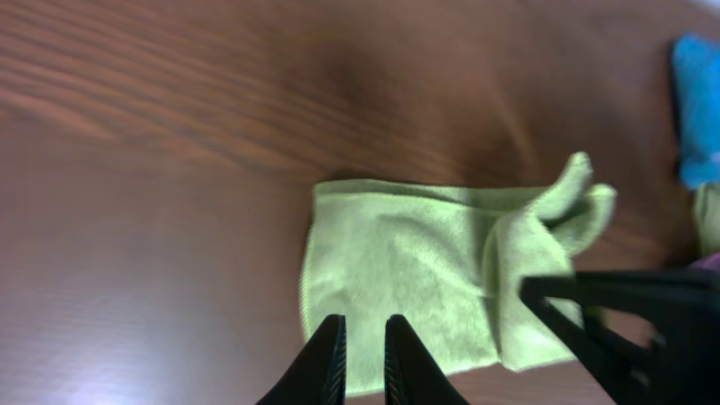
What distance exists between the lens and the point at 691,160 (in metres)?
0.399

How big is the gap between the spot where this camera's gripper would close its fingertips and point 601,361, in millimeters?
142

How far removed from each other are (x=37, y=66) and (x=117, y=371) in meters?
0.194

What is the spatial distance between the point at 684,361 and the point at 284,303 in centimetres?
21.6

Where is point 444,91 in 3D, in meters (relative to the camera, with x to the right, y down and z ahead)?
(0.073, -0.099, 0.325)

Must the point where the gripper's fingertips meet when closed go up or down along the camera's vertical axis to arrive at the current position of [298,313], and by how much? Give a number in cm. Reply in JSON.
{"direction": "down", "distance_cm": 4.5}

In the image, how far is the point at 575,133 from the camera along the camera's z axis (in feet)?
1.229

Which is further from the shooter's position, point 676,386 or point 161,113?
point 161,113

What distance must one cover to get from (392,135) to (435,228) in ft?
0.282

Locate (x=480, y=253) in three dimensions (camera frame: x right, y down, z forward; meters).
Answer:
(0.103, 0.044, 0.318)

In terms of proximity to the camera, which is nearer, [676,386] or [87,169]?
[676,386]

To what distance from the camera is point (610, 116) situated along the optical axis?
0.396 metres

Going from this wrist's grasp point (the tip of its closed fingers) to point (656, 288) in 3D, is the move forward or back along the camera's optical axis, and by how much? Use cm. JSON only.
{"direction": "forward", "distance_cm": 5.4}

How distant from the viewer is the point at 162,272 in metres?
0.235

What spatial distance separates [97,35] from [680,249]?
23.01 inches

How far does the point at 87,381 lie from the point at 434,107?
0.314 metres

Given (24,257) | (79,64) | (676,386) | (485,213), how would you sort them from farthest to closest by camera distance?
1. (485,213)
2. (79,64)
3. (24,257)
4. (676,386)

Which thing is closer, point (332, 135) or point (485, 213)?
point (332, 135)

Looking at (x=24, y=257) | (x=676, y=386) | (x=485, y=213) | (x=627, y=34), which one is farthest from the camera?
(x=627, y=34)

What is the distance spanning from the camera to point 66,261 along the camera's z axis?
0.218 meters

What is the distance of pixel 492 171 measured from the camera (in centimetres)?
33.3

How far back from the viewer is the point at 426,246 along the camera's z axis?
0.988 ft

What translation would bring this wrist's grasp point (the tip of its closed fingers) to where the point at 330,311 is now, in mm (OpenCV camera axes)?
(-23, 45, 173)

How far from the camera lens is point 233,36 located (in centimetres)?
26.7

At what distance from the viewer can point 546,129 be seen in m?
0.362

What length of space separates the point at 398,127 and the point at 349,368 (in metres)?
0.192

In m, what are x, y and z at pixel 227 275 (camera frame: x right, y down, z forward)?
(-0.092, 0.049, 0.248)
